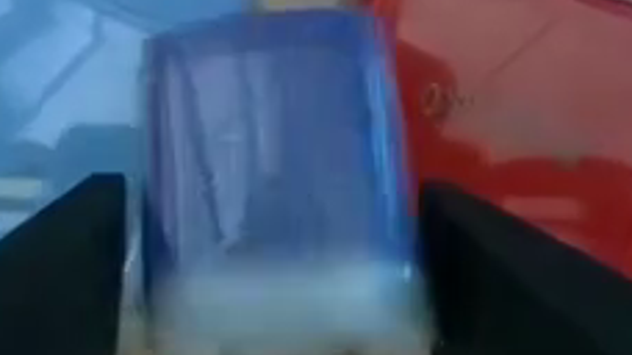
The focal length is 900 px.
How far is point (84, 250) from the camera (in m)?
0.084
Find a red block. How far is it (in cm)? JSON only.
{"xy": [564, 106], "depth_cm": 12.9}
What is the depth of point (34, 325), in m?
0.068
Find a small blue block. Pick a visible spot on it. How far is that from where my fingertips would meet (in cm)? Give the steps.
Where the fingertips would meet: at (266, 215), depth ≈ 11.0 cm
Small blue block: at (275, 187), depth ≈ 9.8 cm
Ahead = object depth − fingertip depth = 9.8 − 11.0 = -1.2 cm
Right of the fingertips ≈ 0.0 cm
Down from the fingertips ≈ -0.5 cm
Distance = √(ahead² + right² + down²) = √((-1.2)² + 0.0² + (-0.5)²) = 1.3 cm
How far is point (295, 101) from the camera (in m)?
0.101
